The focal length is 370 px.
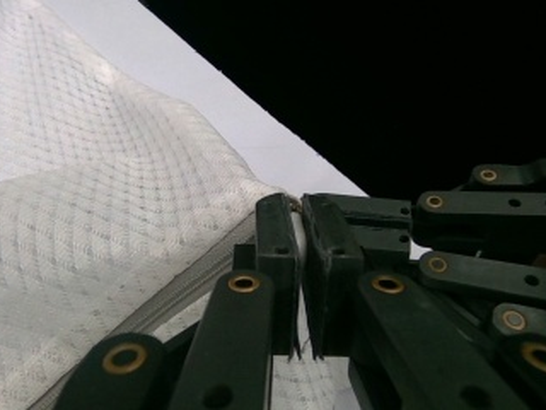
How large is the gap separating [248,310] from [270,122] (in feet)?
0.75

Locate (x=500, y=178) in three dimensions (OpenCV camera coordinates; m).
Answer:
(0.082, -0.009, 0.136)

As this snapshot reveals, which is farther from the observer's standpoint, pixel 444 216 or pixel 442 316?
pixel 444 216

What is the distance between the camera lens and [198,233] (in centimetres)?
10.6

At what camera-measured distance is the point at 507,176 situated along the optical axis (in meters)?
0.14

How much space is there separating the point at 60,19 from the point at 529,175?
27.5 cm

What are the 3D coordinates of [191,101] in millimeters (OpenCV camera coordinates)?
(-55, -70, 250)

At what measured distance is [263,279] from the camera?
0.07m

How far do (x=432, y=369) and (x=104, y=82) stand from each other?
0.23m

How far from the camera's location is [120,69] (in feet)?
0.77

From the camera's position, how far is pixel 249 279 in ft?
0.23

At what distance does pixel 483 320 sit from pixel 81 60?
243 mm

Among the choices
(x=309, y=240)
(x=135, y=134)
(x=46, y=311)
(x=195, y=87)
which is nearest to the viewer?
(x=309, y=240)

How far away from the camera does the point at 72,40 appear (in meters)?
0.23

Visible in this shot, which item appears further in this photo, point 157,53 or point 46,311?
point 157,53

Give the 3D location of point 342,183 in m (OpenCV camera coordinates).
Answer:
(0.049, -0.015, 0.267)

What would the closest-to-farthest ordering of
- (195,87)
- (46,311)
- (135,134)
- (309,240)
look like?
(309,240), (46,311), (135,134), (195,87)

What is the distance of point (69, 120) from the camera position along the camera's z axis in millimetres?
191

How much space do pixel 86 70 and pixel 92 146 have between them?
0.207 ft

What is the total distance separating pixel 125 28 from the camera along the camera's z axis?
0.27 meters

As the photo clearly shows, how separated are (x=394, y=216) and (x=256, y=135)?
0.15 meters

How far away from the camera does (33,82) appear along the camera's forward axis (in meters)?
0.20
